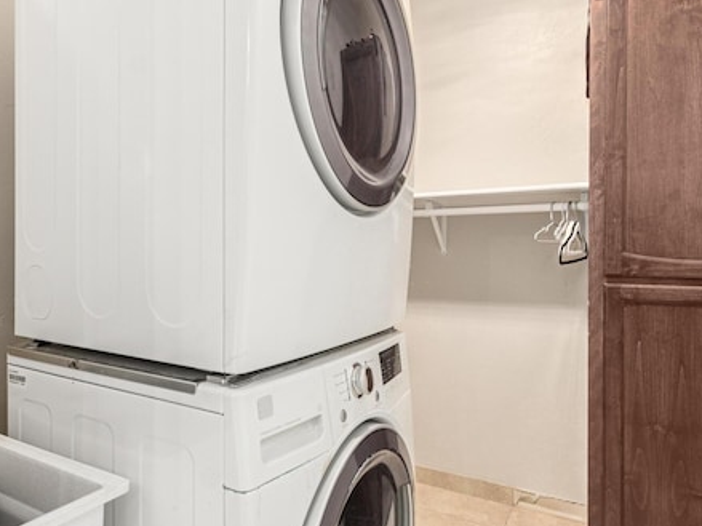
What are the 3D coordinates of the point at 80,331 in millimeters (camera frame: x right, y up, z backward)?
(-534, -136, -1011)

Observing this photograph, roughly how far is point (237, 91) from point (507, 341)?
81.3 inches

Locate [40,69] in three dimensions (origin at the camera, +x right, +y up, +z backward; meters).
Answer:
(-0.65, 0.40, -1.06)

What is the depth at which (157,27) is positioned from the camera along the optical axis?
2.95 ft

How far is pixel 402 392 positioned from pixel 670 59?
4.11ft

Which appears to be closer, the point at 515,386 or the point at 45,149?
the point at 45,149

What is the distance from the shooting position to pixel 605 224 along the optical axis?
5.71ft

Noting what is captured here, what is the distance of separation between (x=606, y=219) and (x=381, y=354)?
0.93 meters

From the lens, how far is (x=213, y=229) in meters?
0.85

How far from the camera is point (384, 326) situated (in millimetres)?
1308

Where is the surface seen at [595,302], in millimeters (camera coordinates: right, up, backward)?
(762, -126, -1768)

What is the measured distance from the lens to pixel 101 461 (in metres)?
0.97

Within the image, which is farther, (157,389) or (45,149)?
(45,149)

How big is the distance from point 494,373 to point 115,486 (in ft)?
6.76

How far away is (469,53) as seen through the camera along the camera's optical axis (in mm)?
2665

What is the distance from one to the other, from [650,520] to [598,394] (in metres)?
0.39

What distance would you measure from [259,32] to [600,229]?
4.33 feet

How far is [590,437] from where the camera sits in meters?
1.78

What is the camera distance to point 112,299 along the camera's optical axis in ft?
3.16

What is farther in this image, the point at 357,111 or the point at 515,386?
the point at 515,386

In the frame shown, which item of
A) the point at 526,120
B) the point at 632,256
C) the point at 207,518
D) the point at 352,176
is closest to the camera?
the point at 207,518

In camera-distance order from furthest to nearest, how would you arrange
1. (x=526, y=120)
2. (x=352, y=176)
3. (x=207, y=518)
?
(x=526, y=120)
(x=352, y=176)
(x=207, y=518)

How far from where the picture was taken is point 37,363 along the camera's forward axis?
106 centimetres
